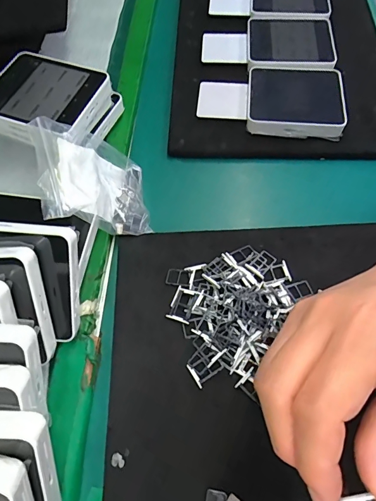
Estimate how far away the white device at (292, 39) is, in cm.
42.5
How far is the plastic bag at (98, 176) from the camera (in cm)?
30.9
